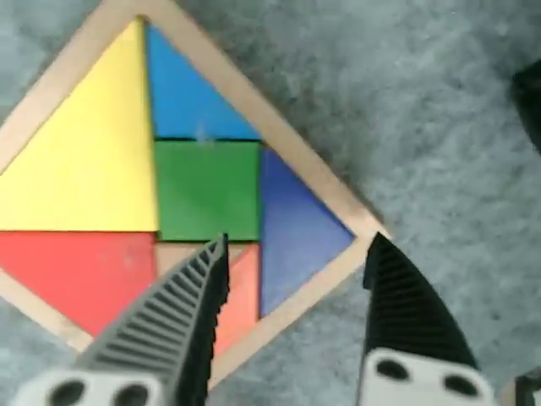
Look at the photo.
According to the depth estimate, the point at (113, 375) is 7.2cm from the camera.
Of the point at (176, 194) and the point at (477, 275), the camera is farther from the point at (477, 275).
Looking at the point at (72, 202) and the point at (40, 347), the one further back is the point at (40, 347).
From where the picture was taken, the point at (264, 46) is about 12.0cm away.
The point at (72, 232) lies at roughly 13.3cm from the camera.
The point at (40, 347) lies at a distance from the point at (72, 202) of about 7.3cm.
